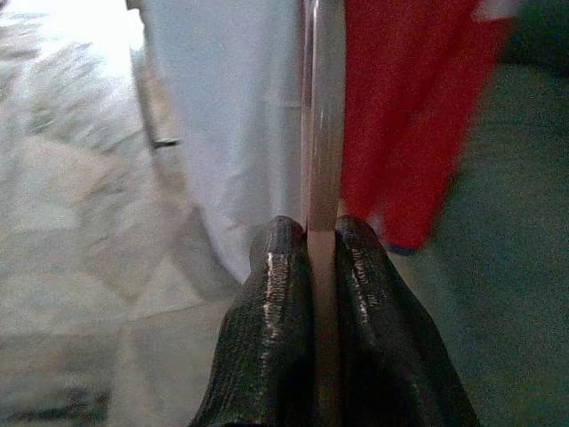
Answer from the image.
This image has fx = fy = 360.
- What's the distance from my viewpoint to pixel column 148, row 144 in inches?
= 40.9
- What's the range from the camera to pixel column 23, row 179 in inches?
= 37.3
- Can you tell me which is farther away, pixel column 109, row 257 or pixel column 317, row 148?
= pixel column 109, row 257
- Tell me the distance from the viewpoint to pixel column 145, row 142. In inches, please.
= 41.1
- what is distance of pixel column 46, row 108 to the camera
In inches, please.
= 44.4
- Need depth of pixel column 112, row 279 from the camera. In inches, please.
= 31.4
